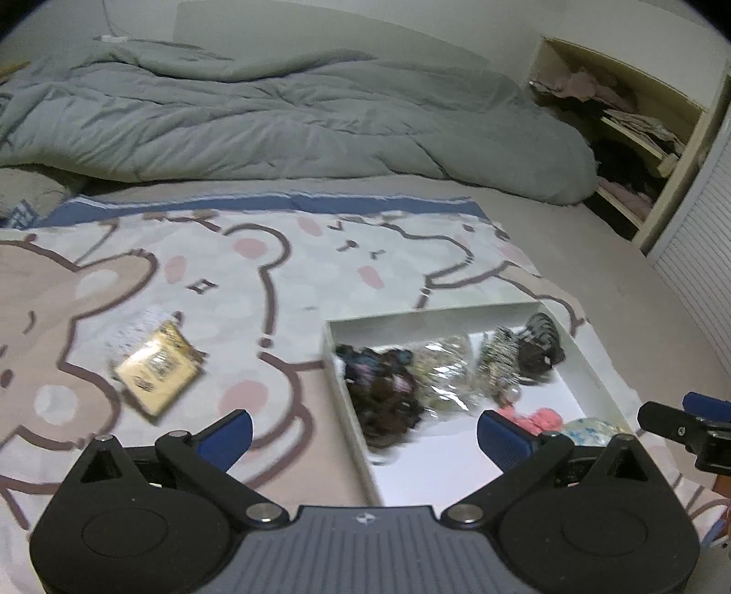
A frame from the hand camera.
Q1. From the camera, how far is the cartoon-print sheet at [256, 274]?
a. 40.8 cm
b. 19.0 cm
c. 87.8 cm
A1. a.

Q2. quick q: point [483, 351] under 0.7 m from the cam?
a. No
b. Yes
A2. b.

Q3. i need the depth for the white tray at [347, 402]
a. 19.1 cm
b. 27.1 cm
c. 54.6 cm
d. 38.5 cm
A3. b.

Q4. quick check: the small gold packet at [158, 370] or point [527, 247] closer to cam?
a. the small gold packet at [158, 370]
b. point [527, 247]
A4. a.

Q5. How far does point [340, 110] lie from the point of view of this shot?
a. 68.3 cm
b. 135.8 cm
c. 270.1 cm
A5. a.

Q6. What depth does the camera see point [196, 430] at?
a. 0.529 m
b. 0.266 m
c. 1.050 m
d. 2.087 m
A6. b.

